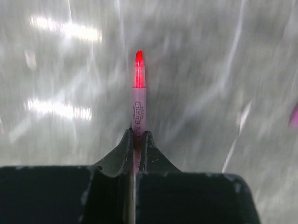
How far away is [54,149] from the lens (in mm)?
151

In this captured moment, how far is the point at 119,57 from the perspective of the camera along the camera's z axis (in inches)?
5.26

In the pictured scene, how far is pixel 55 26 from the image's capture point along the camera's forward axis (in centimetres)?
12.1

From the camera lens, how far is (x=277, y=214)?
21.6 centimetres

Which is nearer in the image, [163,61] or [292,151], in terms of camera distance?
[163,61]

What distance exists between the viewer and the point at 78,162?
0.16 meters

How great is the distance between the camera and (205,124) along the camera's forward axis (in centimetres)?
16.2

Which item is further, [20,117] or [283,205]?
[283,205]

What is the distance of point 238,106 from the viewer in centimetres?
16.0

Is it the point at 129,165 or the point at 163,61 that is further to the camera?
the point at 163,61

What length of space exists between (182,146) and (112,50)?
0.10 metres

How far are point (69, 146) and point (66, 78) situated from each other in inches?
2.26

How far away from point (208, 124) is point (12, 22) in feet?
0.54

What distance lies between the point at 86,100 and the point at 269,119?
0.16m

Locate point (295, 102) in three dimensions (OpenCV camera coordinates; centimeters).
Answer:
(13.6, -1.0, 16.6)

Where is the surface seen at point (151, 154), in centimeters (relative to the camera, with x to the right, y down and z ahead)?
(0.2, 2.1, 9.4)

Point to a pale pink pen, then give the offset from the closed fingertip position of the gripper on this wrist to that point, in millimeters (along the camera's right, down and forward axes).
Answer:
(139, 100), offset (-1, -27, -14)

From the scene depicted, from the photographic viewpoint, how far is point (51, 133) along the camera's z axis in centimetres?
14.6
